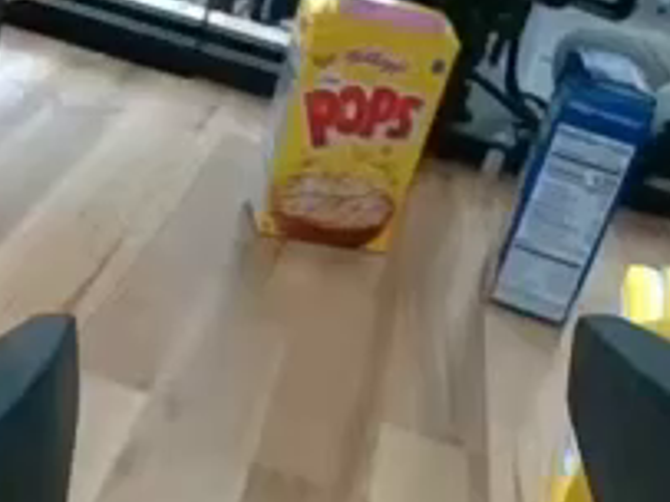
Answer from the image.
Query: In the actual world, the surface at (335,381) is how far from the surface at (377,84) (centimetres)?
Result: Around 15.6 centimetres.
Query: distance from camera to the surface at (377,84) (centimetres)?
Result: Around 52.4 centimetres.
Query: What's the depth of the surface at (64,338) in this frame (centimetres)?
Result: Around 9.8 centimetres.
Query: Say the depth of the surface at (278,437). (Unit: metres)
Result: Around 0.404 metres.
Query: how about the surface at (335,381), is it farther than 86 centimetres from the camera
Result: Nope.
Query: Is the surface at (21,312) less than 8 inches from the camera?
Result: Nope.
